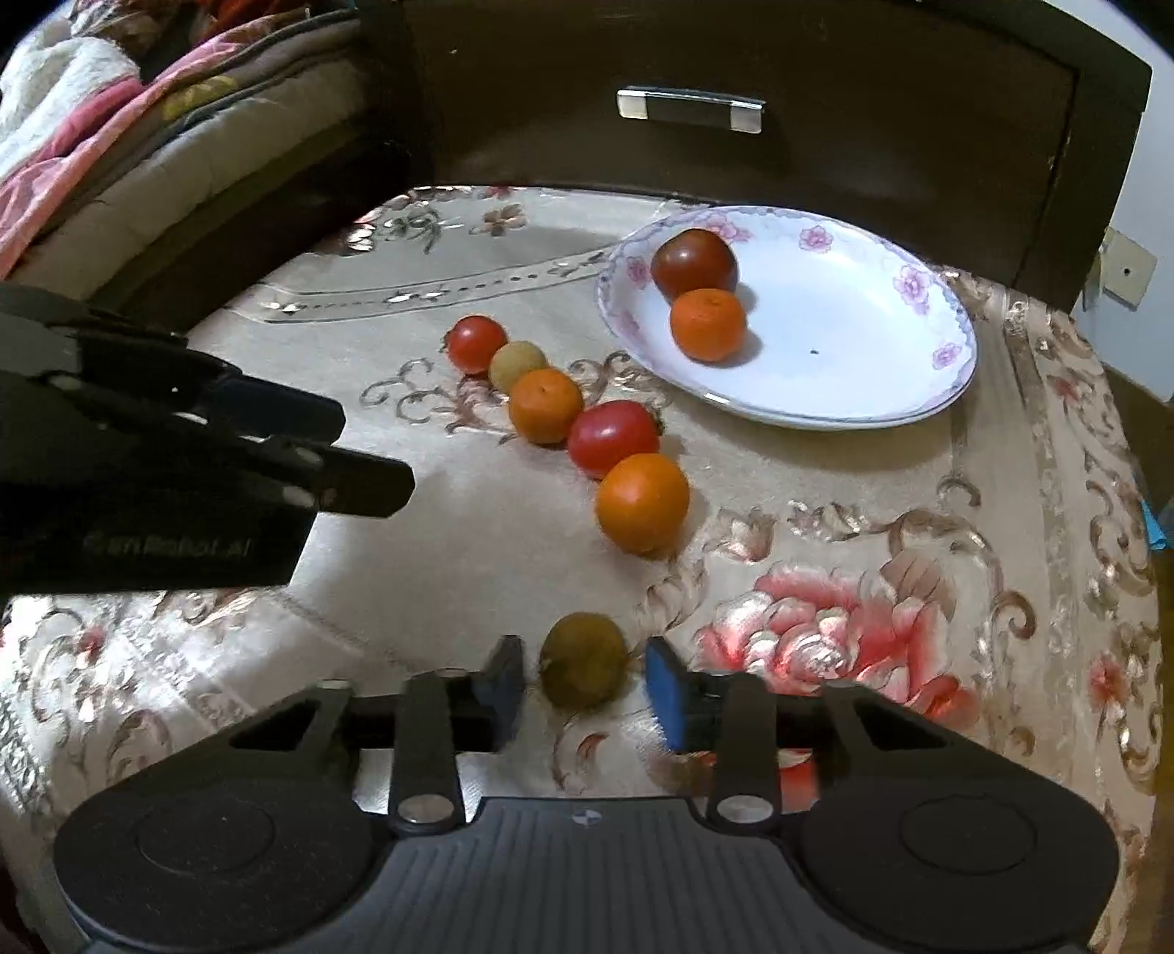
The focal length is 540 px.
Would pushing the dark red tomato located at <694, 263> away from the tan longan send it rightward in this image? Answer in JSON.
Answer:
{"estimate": "yes"}
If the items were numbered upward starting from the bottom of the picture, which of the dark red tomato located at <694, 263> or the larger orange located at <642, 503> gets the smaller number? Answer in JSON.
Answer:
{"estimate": "the larger orange"}
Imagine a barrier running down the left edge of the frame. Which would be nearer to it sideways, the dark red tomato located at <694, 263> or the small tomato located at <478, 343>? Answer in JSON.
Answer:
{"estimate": "the small tomato"}
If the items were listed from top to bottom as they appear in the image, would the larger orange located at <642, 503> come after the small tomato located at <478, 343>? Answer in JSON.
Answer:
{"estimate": "yes"}
